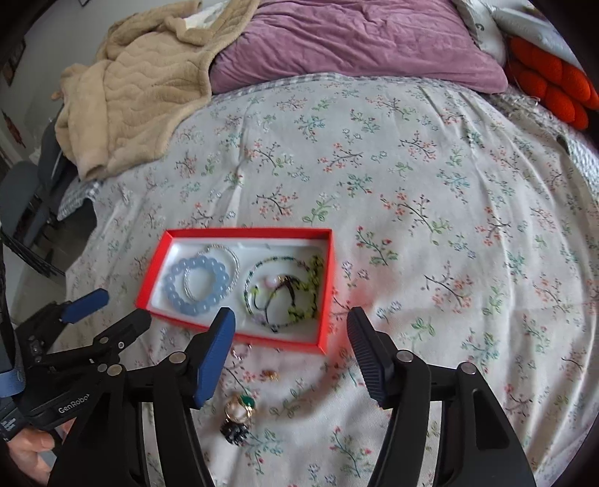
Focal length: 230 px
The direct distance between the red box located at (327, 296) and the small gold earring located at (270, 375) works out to 9.8cm.
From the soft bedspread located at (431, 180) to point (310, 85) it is 29.7cm.
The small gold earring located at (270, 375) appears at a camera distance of 19.5cm.
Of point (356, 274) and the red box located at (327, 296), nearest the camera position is the red box located at (327, 296).
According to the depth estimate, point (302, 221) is 26.9cm from the camera.
